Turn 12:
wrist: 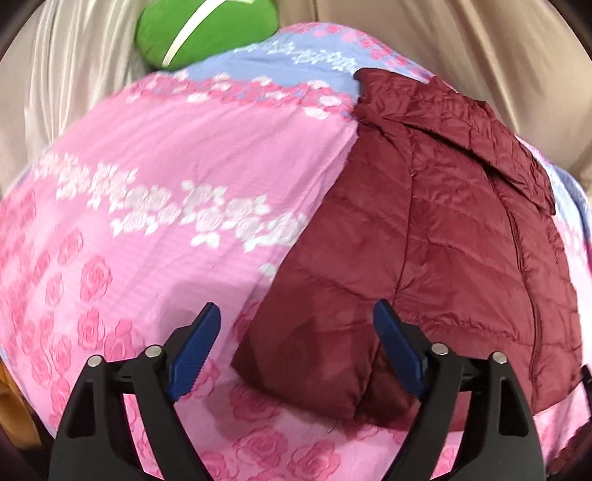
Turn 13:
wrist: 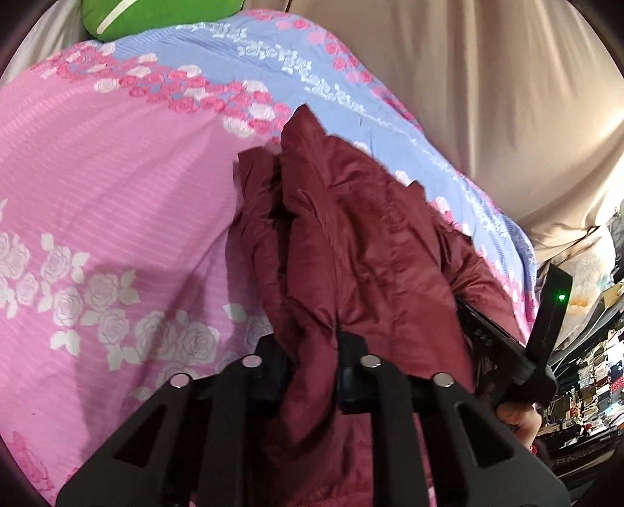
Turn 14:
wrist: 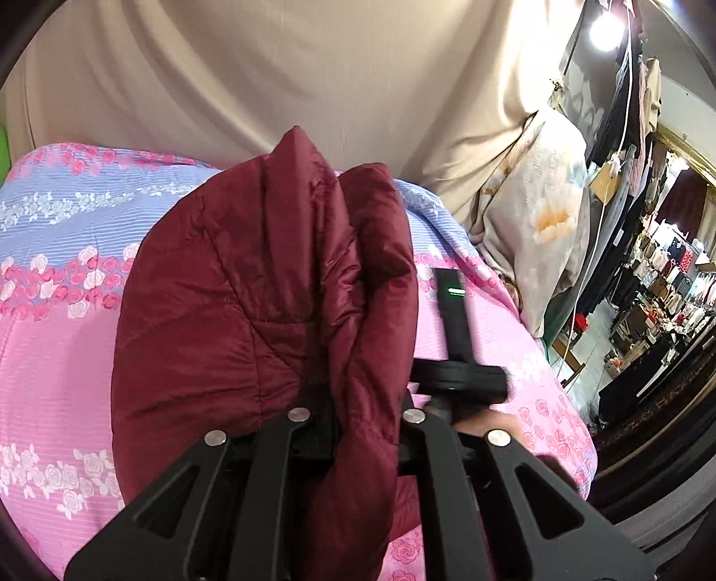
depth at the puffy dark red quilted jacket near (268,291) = 4.8 in
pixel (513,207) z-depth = 24.1 in
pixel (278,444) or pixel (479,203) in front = pixel (278,444)
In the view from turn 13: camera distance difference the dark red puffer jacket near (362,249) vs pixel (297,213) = 1.0 in
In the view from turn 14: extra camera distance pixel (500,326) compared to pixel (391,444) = 18.9 in
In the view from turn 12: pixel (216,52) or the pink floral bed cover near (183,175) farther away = pixel (216,52)
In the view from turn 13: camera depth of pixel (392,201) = 8.1 in
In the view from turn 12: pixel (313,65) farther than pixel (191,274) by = 9.7 in
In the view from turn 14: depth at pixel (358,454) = 2.6 in
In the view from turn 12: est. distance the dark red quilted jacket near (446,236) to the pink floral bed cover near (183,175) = 9.8 in
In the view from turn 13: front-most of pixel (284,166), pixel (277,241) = pixel (277,241)
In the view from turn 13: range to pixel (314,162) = 6.8 in
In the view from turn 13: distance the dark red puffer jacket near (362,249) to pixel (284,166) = 3.1 in
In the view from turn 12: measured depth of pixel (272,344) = 4.7 in
